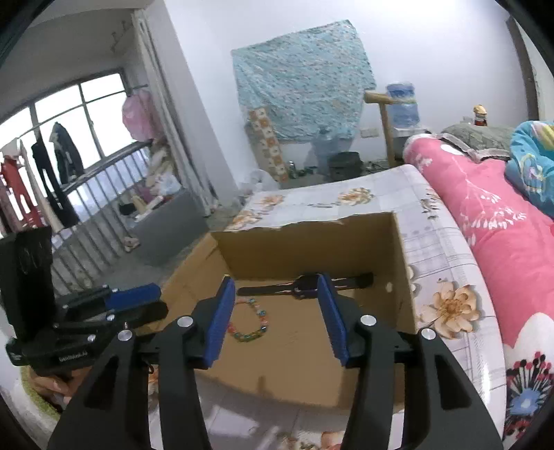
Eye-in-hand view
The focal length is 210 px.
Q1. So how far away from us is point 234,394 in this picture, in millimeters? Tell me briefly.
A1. It's 211 millimeters away.

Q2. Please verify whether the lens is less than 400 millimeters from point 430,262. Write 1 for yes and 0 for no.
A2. 1

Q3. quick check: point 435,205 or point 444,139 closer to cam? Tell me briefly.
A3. The nearer one is point 435,205.

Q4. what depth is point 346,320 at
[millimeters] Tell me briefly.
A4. 79 millimeters.

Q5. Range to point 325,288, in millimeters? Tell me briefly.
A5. 104 millimeters.

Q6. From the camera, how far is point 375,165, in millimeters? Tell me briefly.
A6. 1761 millimeters, roughly.

